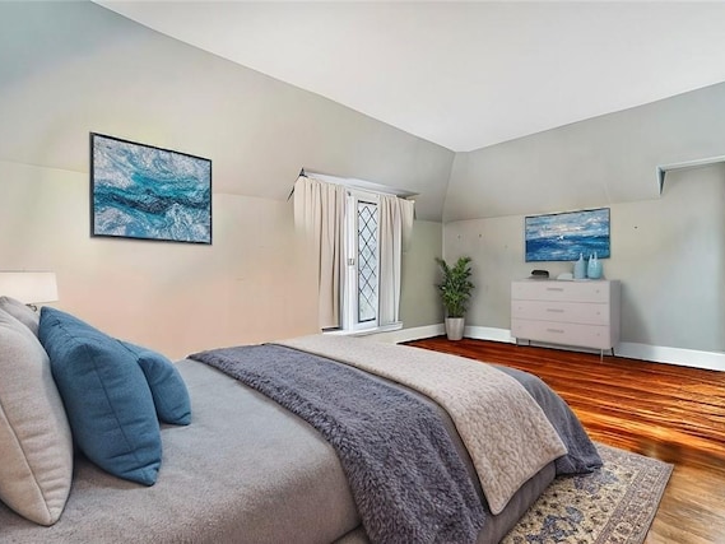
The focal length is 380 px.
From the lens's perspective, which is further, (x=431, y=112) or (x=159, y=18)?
(x=431, y=112)

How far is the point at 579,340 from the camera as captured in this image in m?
4.66

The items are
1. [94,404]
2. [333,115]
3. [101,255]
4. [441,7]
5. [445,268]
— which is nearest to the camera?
[94,404]

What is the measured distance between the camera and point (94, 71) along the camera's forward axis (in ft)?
8.15

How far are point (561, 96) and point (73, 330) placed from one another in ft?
12.9

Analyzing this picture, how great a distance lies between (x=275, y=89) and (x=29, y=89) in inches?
65.3

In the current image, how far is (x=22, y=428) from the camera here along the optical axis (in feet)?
2.42

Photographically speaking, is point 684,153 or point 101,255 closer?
point 101,255

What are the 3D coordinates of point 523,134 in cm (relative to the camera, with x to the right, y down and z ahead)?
(190, -162, 450)

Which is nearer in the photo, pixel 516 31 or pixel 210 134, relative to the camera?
pixel 516 31

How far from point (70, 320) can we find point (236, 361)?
0.72 m

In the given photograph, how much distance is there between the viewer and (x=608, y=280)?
450 cm

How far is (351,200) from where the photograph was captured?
4.82 metres

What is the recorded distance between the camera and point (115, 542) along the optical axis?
2.19 ft

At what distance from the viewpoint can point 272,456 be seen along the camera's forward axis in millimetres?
956

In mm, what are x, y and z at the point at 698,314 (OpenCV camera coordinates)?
(3671, 461, 4193)

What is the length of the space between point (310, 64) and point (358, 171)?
5.60 ft

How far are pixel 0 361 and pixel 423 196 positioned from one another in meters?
5.27

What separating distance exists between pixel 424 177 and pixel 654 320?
128 inches

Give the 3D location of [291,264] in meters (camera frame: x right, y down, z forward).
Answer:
(-0.79, -0.08, 4.18)

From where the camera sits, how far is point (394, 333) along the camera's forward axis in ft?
18.0

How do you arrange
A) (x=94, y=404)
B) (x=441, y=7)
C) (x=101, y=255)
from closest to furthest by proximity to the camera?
(x=94, y=404), (x=441, y=7), (x=101, y=255)

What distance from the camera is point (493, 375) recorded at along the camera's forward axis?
1626mm
